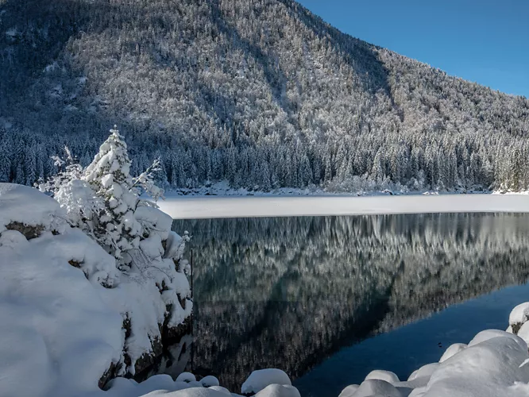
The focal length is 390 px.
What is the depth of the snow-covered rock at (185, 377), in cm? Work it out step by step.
Opposite edges: (176, 379), (196, 380)
Real size: about 39.2 cm
Size in pixels = sqrt((196 - 176)^2 + (380 - 379)^2) = 20 px
Depth = focal length * real size / size in pixels = 390 * 39.2 / 20 = 764.4 cm
